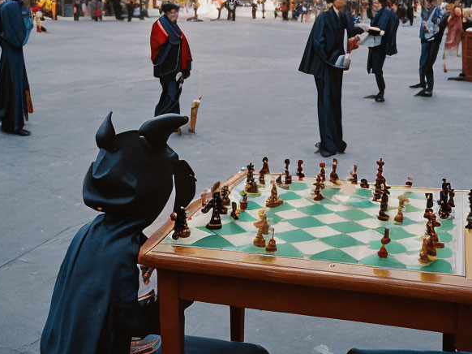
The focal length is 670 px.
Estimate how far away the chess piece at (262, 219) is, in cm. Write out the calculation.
Edge pixels: (258, 209), (265, 235)
Physical size ≈ 9.6 cm
Size in pixels = √((265 − 258)² + (235 − 209)²) = 27 px
Depth = focal length × physical size / size in pixels = 670 × 9.6 / 27 = 238.2 cm
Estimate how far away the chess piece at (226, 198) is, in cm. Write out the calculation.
Edge pixels: (225, 185), (226, 214)
Physical size ≈ 11.6 cm
Size in pixels = √((226 − 225)² + (214 − 185)²) = 29 px
Depth = focal length × physical size / size in pixels = 670 × 11.6 / 29 = 268.0 cm
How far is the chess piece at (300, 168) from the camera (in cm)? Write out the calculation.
Edge pixels: (298, 159), (301, 180)
Physical size ≈ 9.8 cm
Size in pixels = √((301 − 298)² + (180 − 159)²) = 21 px
Depth = focal length × physical size / size in pixels = 670 × 9.8 / 21 = 312.7 cm
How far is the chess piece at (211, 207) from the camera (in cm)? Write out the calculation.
Edge pixels: (213, 191), (212, 230)
Physical size ≈ 14.8 cm
Size in pixels = √((213 − 212)² + (230 − 191)²) = 39 px
Depth = focal length × physical size / size in pixels = 670 × 14.8 / 39 = 254.3 cm
